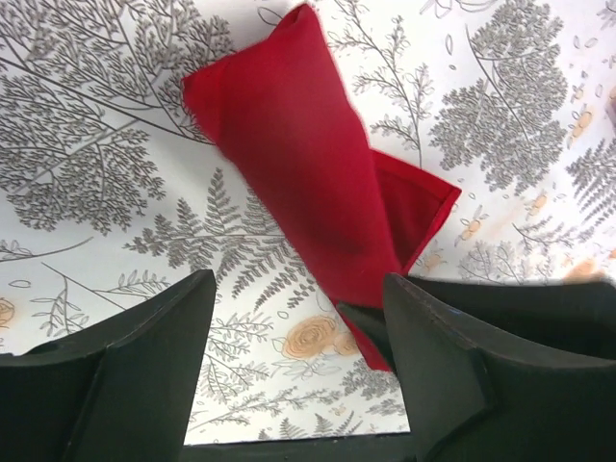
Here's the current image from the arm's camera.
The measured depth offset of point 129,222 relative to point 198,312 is 0.031 m.
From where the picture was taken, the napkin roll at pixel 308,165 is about 0.149 m away.
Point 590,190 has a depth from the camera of 0.291 m.
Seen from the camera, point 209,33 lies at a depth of 0.133 m.
